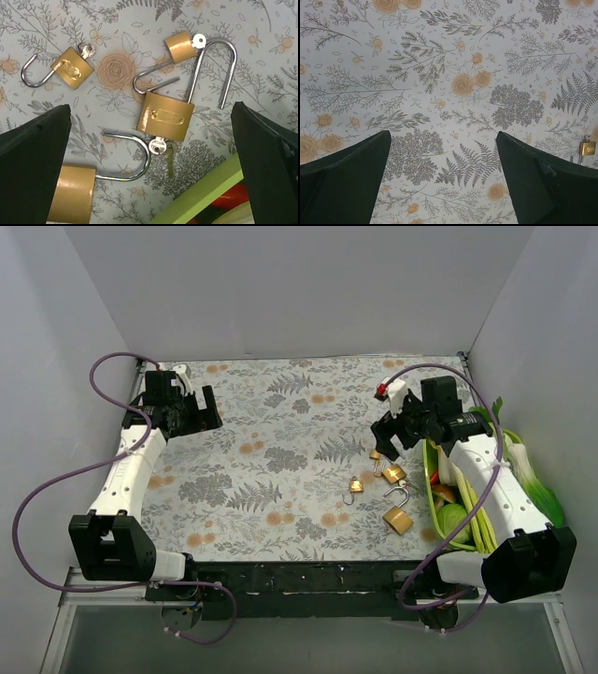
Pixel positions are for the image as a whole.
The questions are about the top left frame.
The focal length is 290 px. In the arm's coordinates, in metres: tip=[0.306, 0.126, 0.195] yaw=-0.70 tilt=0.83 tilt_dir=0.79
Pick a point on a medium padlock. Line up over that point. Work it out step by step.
Medium padlock: pixel (167, 113)
Spot straight below the gripper: (139, 83)
Error right in the image ≈ 0.030 m
Error up in the image ≈ -0.032 m
Image right, in the arm's axes = (cos(yaw), sin(yaw)) = (cos(-0.70), sin(-0.70)) = (0.765, -0.644)
Image up, in the arm's axes = (-sin(yaw), cos(yaw)) = (0.644, 0.765)
Move = error right × image right + error up × image up = 0.030 × (0.765, -0.644) + (-0.032) × (0.644, 0.765) = (0.002, -0.044) m
Target = tip + move = (0.306, 0.126) + (0.002, -0.044) = (0.308, 0.082) m
Length of the move = √(0.002² + (-0.044)²) = 0.044 m
Already lined up (within 0.02 m)? 0.044 ≥ 0.02, so no
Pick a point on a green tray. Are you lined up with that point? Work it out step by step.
Green tray: pixel (197, 207)
Spot straight below the gripper: (139, 83)
Error right in the image ≈ 0.050 m
Error up in the image ≈ -0.107 m
Image right, in the arm's axes = (cos(yaw), sin(yaw)) = (cos(-0.70), sin(-0.70)) = (0.765, -0.644)
Image up, in the arm's axes = (-sin(yaw), cos(yaw)) = (0.644, 0.765)
Move = error right × image right + error up × image up = 0.050 × (0.765, -0.644) + (-0.107) × (0.644, 0.765) = (-0.031, -0.114) m
Target = tip + move = (0.306, 0.126) + (-0.031, -0.114) = (0.275, 0.012) m
Length of the move = √((-0.031)² + (-0.114)²) = 0.118 m
Lined up (within 0.02 m)? 0.118 ≥ 0.02, so no
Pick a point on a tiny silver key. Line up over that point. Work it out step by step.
Tiny silver key: pixel (158, 145)
Spot straight below the gripper: (139, 83)
Error right in the image ≈ 0.022 m
Error up in the image ≈ -0.071 m
Image right, in the arm's axes = (cos(yaw), sin(yaw)) = (cos(-0.70), sin(-0.70)) = (0.765, -0.644)
Image up, in the arm's axes = (-sin(yaw), cos(yaw)) = (0.644, 0.765)
Move = error right × image right + error up × image up = 0.022 × (0.765, -0.644) + (-0.071) × (0.644, 0.765) = (-0.029, -0.068) m
Target = tip + move = (0.306, 0.126) + (-0.029, -0.068) = (0.277, 0.058) m
Length of the move = √((-0.029)² + (-0.068)²) = 0.074 m
Already lined up (within 0.02 m)? 0.074 ≥ 0.02, so no
